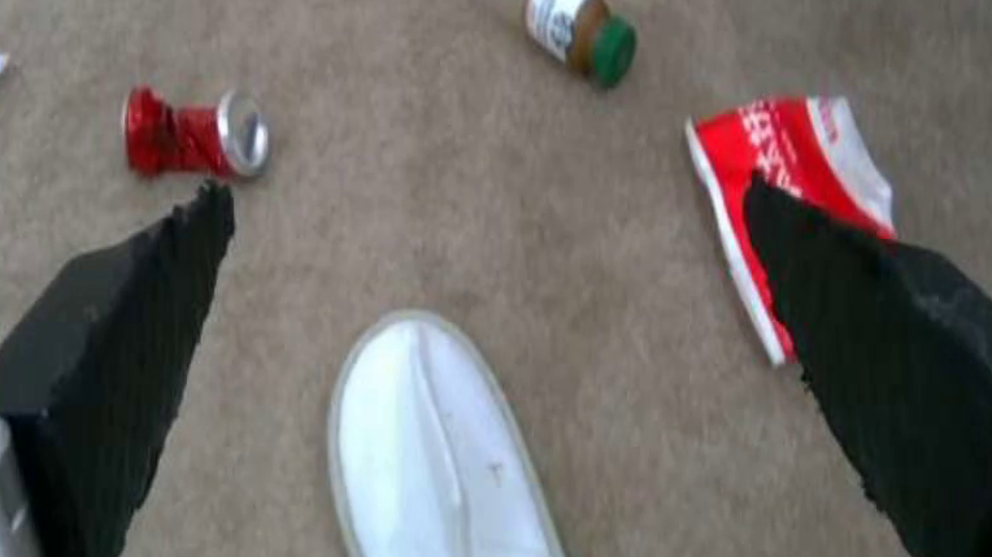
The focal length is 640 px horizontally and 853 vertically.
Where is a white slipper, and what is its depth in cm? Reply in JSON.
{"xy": [447, 523], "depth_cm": 33.6}
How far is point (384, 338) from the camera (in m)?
0.401
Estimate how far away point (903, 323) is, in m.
0.084
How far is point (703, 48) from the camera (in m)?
0.555
